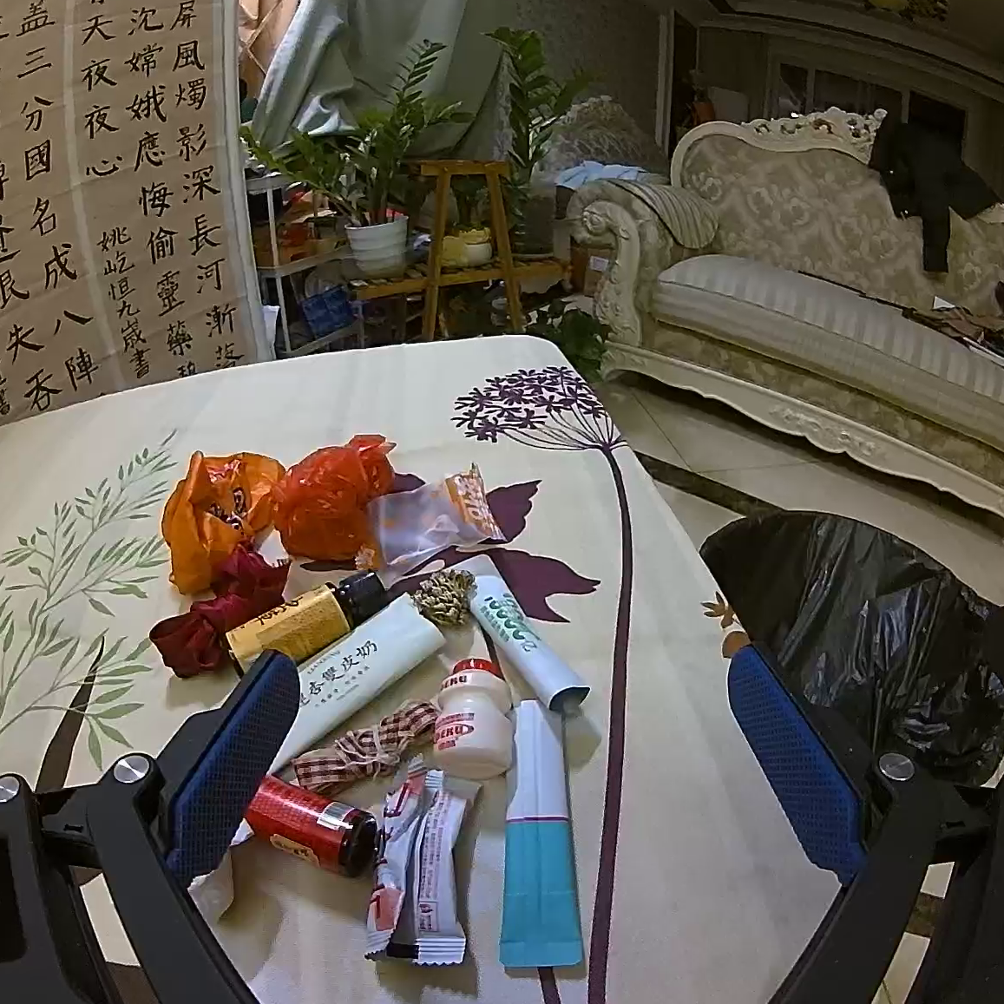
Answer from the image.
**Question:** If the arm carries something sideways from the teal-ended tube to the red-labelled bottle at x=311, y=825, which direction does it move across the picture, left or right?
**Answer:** Left

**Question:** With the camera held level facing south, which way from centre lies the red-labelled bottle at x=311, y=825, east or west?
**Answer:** East

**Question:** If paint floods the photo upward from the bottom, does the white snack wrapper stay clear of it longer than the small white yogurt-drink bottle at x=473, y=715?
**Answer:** No

